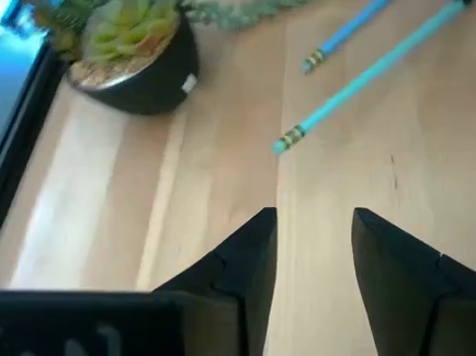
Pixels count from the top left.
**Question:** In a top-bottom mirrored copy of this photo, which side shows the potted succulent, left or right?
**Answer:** Left

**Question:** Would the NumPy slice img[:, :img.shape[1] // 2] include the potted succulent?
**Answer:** Yes

